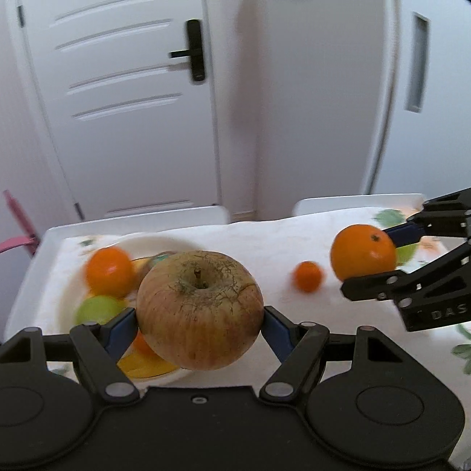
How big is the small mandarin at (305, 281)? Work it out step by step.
True size ≈ 3.8 cm
Opposite edges: (303, 293), (311, 261)
Size in pixels = sqrt((311 - 303)^2 + (293 - 261)^2) = 33 px
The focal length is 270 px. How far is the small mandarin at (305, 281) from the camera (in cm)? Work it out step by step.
Distance from the camera = focal length * true size / size in pixels = 270 * 3.8 / 33 = 31.1 cm
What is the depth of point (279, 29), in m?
0.594
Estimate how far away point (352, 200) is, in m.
0.375
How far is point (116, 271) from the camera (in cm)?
28.7
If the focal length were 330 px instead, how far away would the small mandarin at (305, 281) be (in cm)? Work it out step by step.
Distance from the camera = focal length * true size / size in pixels = 330 * 3.8 / 33 = 38.0 cm
